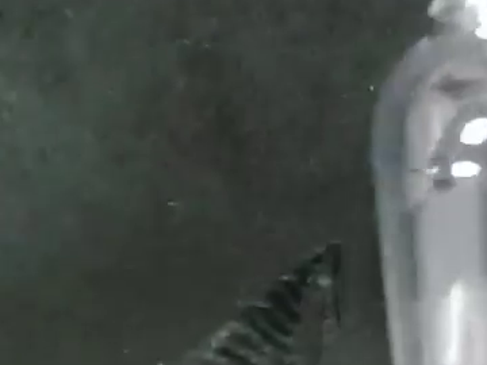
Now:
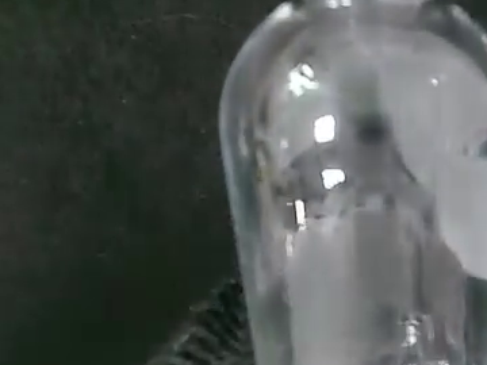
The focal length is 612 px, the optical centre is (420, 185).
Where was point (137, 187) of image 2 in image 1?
[246, 138]
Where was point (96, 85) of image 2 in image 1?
[242, 7]
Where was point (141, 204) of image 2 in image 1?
[244, 159]
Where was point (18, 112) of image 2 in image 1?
[134, 11]
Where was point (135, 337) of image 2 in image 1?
[183, 302]
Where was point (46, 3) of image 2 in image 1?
out of view
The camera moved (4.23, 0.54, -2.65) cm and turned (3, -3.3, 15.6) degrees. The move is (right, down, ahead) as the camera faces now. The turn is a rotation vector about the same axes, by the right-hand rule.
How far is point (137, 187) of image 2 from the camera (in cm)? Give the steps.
Match in image 1: (246, 138)
Lens distortion: small
Corrected for the turn = (246, 138) rotated by (-3, 3.3, -15.6) degrees = (281, 213)
Disparity in x = 281 - 137 = 144 px
Pixels from centre = 281 - 420 = -139 px
Depth = (focal length * move right - pixels from centre * move ahead) / disparity = (612 * 4.23 - (-139) * (-2.65)) / 144 = (2588.76 - 368.35) / 144 = 2220.41 / 144 = 15.4 cm
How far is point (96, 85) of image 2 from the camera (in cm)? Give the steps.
Match in image 1: (242, 7)
Lens distortion: small
Corrected for the turn = (242, 7) rotated by (-3, 3.3, -15.6) degrees = (245, 91)
Disparity in x = 245 - 96 = 149 px
Pixels from centre = 245 - 420 = -175 px
Depth = (focal length * move right - pixels from centre * move ahead) / disparity = (612 * 4.23 - (-175) * (-2.65)) / 149 = (2588.76 - 463.75) / 149 = 2125.01 / 149 = 14.3 cm
